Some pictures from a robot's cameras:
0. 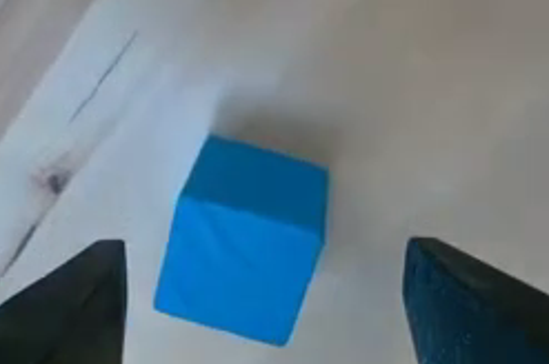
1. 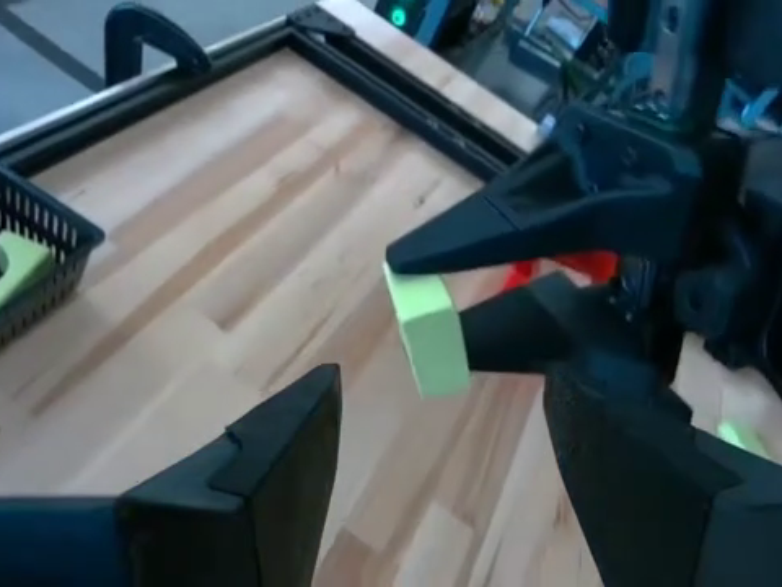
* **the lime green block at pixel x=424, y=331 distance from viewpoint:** 14.1 cm
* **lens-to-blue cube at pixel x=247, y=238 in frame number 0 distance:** 14.1 cm
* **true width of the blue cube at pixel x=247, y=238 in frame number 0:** 2.9 cm
